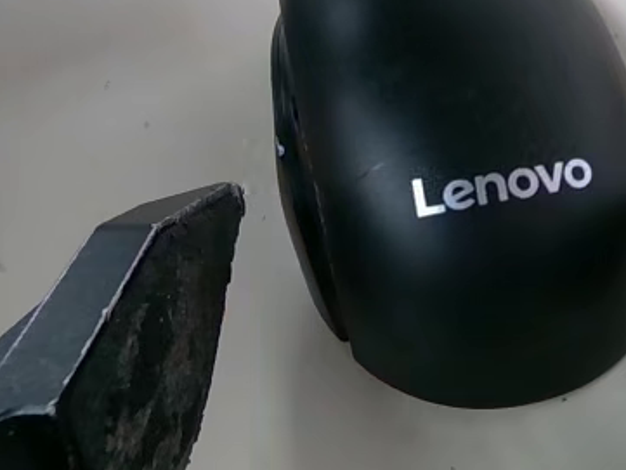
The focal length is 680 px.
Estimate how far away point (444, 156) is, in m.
0.103
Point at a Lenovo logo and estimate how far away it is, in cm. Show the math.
Pixel: (488, 188)
Opposite edges: (413, 199), (591, 176)
Apparent size = sqrt((591 - 413)**2 + (199 - 176)**2) = 179 px
Real size ~ 2.9 cm
Depth = focal length * real size / apparent size = 680 * 2.9 / 179 = 11.0 cm
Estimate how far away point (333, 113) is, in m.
0.113
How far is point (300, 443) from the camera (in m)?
0.108
